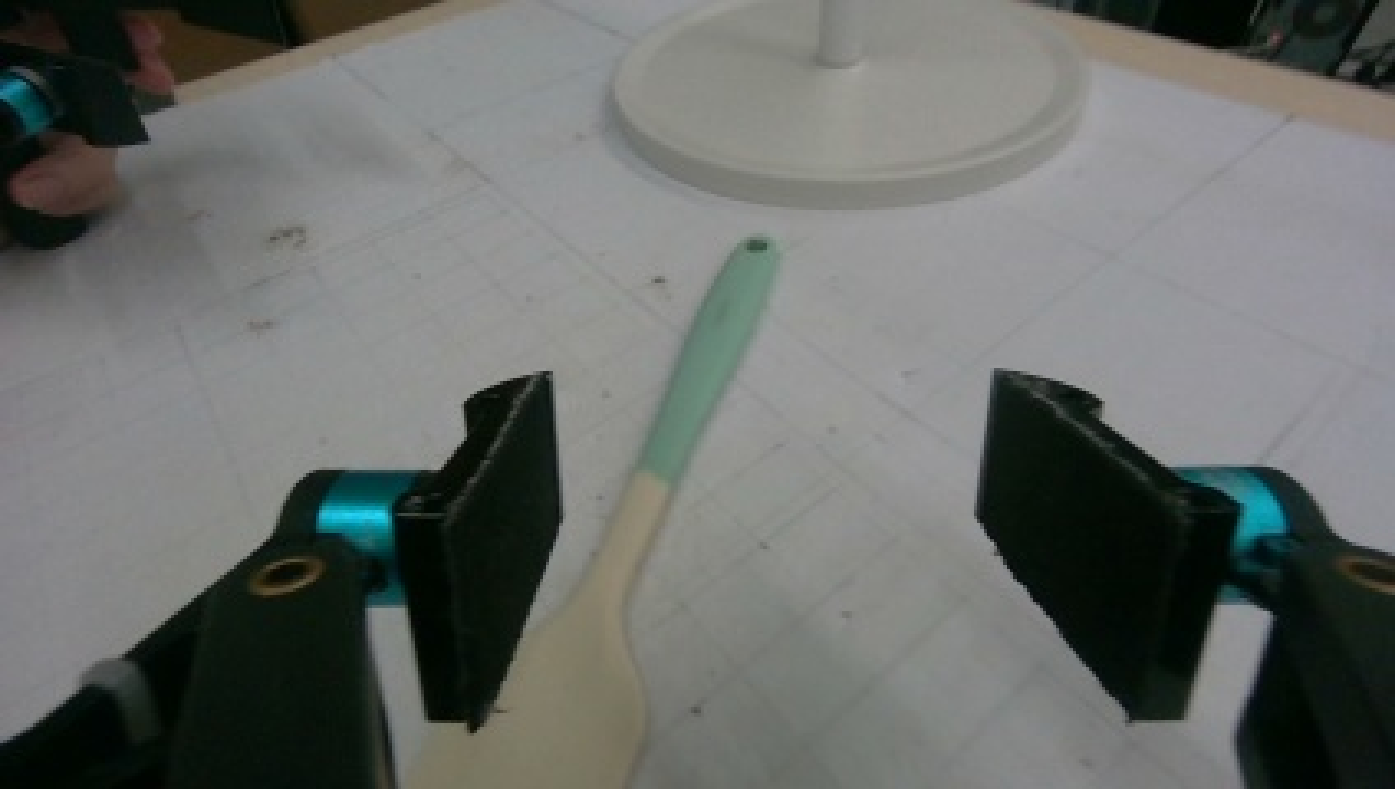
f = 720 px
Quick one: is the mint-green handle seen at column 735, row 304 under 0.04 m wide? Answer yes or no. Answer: yes
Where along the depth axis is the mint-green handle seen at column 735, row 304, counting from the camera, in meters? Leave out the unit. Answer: 0.226
